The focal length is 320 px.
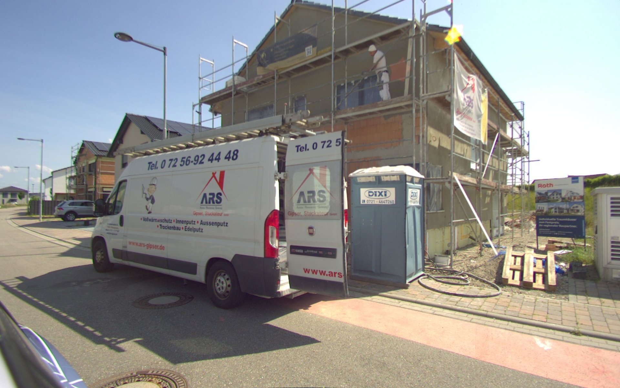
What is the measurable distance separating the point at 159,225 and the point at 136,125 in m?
19.4

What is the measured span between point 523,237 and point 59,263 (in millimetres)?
17802

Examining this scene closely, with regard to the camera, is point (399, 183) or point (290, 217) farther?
point (399, 183)

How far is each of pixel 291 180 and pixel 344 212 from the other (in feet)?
2.87

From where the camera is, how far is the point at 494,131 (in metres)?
11.4

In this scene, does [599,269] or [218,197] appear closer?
[218,197]

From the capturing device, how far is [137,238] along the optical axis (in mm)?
5857

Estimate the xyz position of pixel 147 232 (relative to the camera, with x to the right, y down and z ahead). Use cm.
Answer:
(-279, 68, 569)

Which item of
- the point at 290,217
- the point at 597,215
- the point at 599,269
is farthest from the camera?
the point at 597,215

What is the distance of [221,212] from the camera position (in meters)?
4.54

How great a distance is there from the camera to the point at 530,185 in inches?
669

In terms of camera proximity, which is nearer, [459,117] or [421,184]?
[421,184]

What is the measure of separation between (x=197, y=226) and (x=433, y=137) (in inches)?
278

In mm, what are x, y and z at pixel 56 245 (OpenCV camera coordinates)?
(-8905, 1841, 11563)

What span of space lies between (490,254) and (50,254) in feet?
43.3

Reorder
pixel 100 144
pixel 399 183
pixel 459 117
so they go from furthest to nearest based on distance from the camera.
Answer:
pixel 100 144, pixel 459 117, pixel 399 183

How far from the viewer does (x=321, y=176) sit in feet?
12.5

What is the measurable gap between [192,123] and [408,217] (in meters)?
12.8

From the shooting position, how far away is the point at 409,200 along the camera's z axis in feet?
19.2

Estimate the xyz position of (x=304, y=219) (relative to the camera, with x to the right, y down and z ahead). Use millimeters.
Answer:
(-16, 307, 3914)

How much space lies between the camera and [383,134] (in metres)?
9.85

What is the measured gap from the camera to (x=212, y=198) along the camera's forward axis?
469 cm

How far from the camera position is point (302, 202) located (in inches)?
154
